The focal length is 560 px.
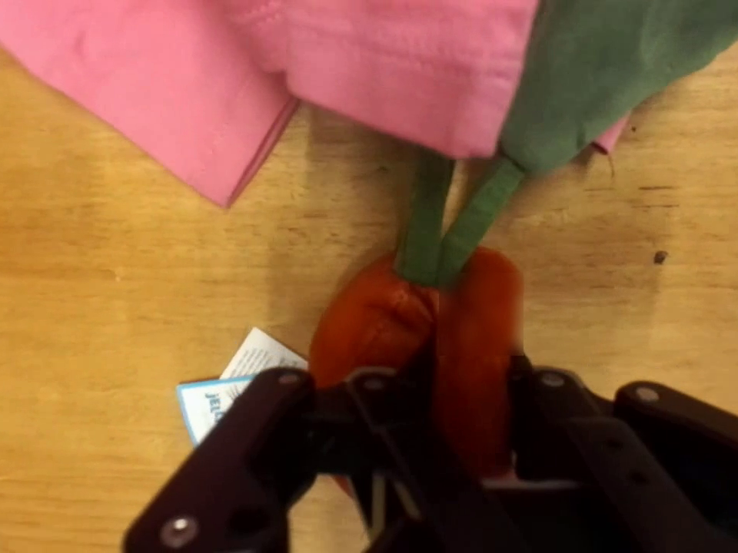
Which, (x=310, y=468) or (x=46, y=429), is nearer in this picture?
(x=310, y=468)

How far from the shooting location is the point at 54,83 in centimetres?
19.5

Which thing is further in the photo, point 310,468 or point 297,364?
point 297,364

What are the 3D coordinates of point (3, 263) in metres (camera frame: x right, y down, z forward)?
(-0.142, -0.005, 0.217)

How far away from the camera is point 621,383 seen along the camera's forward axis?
208 millimetres

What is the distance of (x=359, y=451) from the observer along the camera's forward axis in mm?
115

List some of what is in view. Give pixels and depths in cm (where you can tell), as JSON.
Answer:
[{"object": "turnip plushie", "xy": [368, 330], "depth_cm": 15.3}, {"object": "green stem", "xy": [483, 215]}]

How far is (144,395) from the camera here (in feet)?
0.738

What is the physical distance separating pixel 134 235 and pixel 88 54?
0.209 feet

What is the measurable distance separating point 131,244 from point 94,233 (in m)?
0.015

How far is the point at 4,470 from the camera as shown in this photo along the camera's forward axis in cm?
23.8

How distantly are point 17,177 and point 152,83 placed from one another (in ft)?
0.217

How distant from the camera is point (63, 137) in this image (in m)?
0.204

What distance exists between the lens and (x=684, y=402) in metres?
0.119

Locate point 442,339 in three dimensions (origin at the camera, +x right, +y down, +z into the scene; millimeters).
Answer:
(19, 16, 145)

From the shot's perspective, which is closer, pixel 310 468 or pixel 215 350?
pixel 310 468

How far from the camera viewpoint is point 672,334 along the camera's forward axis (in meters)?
0.203

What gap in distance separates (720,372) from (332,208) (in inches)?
5.98
